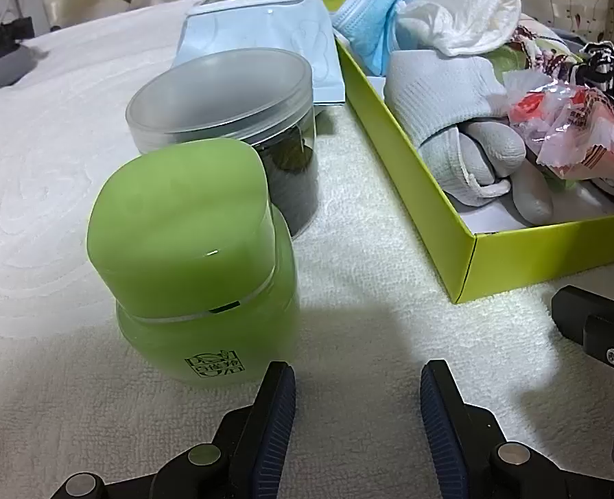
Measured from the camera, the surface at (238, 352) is 0.111m away.
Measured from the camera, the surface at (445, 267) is 0.140m away.
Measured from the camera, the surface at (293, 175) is 0.152m away.
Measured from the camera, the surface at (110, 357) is 0.139m away.
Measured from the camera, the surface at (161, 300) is 0.092m away.
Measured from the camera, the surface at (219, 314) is 0.099m away.
